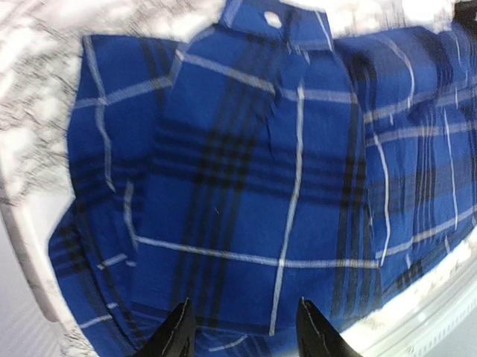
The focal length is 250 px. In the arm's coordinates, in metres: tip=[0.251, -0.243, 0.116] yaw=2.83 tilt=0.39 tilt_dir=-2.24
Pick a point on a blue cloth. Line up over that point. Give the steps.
Blue cloth: at (256, 161)
Where the gripper would land: (231, 257)
Error right in the picture ≈ 0.020 m
Error up in the picture ≈ 0.063 m
Picture right, in the arm's axes = (cos(yaw), sin(yaw)) = (cos(2.83), sin(2.83)) = (-0.952, 0.307)
Picture up, in the arm's axes = (-sin(yaw), cos(yaw)) = (-0.307, -0.952)
Move = error right × picture right + error up × picture up = 0.020 × (-0.952, 0.307) + 0.063 × (-0.307, -0.952) = (-0.038, -0.054) m
Goal = tip + move = (0.251, -0.243) + (-0.038, -0.054) = (0.213, -0.297) m
Length of the move = √((-0.038)² + (-0.054)²) = 0.066 m
Lined up to begin with (within 0.02 m)? 0.066 ≥ 0.02, so no
